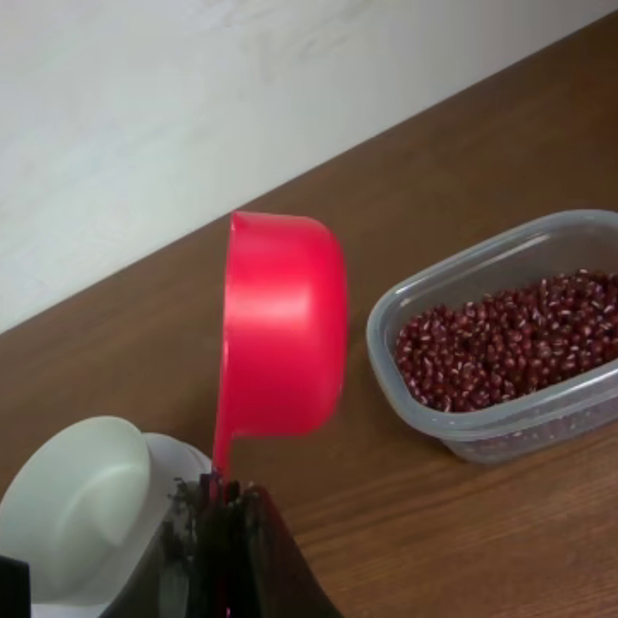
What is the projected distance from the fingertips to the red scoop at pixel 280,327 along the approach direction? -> Around 1.0 cm
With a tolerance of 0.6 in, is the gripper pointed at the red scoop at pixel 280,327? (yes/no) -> No
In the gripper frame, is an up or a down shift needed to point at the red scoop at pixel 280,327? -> Up
